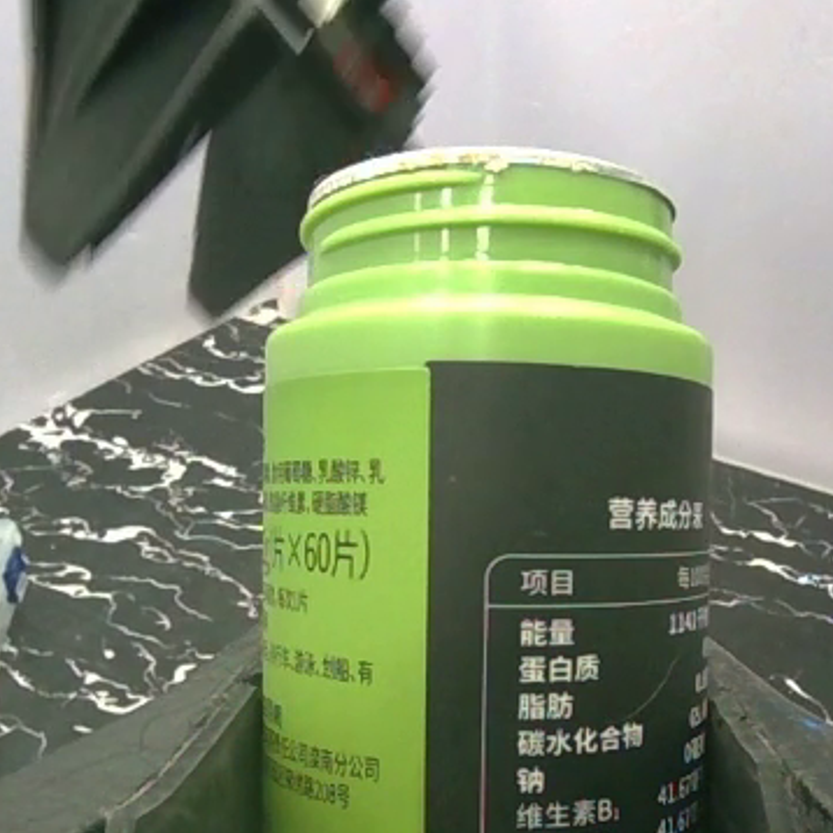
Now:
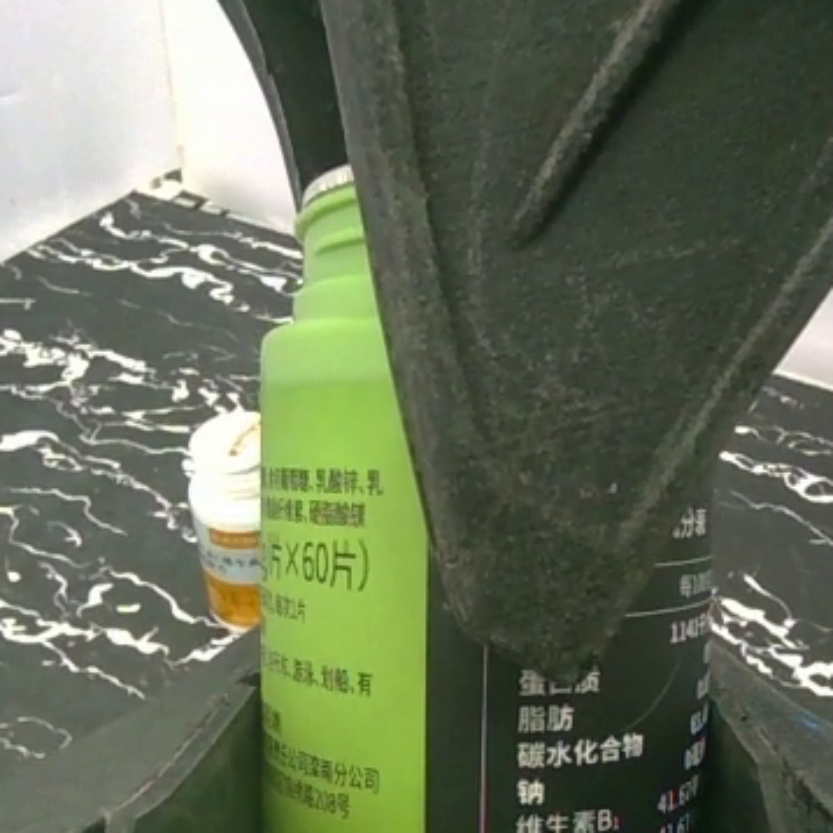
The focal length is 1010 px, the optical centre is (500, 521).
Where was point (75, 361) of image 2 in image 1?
[174, 466]
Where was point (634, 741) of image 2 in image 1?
moved
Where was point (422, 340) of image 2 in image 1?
moved
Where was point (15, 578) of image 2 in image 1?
[110, 655]
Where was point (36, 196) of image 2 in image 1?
[148, 321]
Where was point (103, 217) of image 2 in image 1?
[206, 339]
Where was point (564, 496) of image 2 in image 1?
moved
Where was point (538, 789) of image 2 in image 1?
moved
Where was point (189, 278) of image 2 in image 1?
hidden
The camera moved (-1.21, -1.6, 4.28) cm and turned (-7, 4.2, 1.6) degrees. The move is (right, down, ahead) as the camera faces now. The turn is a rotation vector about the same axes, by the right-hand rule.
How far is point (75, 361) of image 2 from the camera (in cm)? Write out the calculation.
In image 1: (174, 466)
Lens distortion: small
With the camera's turn undone = (174, 466) rotated by (7, -4.2, -1.6) degrees = (82, 348)
Shift in y = 348 - 361 = -13 px
Pixels from centre = 348 - 521 = -173 px
Depth = (focal length * move down - pixels from centre * move ahead) / shift = (1010 * (-1.6) - (-173) * 4.28) / (-13) = (-1616 - (-740.44)) / (-13) = -875.56 / (-13) = 67.4 cm
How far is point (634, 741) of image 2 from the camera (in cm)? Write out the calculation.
In image 1: it moved, so can't triangulate
Depth: about 9.6 cm
